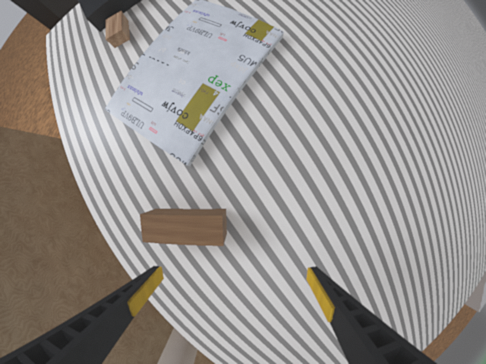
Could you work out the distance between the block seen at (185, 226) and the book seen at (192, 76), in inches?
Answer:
approximately 6.4 inches
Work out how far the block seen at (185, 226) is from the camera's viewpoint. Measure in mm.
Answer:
approximately 176 millimeters
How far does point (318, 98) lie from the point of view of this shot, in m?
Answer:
approximately 0.213 meters
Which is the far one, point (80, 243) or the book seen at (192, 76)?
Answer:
point (80, 243)
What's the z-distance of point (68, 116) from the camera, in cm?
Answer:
approximately 21.4 centimeters
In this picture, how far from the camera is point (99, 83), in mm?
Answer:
approximately 212 millimeters
